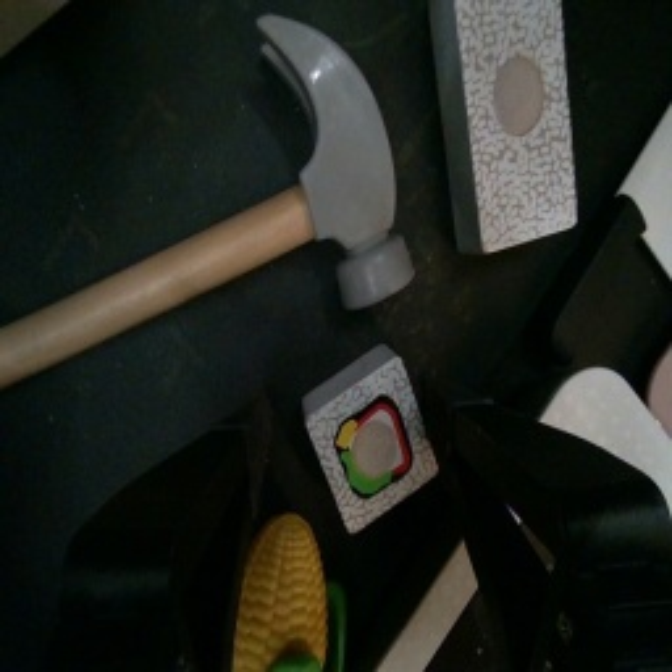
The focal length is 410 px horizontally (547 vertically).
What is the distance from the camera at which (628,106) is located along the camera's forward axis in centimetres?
15.6

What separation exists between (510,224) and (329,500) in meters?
0.102

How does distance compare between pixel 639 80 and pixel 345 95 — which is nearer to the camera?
pixel 345 95

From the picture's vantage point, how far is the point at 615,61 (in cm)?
15.4

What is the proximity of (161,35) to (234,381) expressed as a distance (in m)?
0.093

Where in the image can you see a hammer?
(329, 171)

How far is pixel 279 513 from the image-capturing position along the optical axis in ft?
0.530

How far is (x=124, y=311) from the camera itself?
134 millimetres

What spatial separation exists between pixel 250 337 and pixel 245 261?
0.026m

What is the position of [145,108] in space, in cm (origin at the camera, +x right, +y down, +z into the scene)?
(-6.5, -5.9, 13.9)

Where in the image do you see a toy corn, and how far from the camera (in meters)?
[274, 591], 0.134 meters

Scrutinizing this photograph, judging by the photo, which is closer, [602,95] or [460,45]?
[460,45]

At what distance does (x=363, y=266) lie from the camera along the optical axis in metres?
0.134

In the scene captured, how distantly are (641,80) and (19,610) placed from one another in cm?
28.1

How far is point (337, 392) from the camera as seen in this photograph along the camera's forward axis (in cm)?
14.2

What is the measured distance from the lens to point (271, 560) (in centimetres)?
13.8

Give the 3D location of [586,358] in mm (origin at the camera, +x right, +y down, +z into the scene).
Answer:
(102, 6, 167)

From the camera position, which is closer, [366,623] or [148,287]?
[148,287]

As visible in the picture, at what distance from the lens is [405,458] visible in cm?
14.2
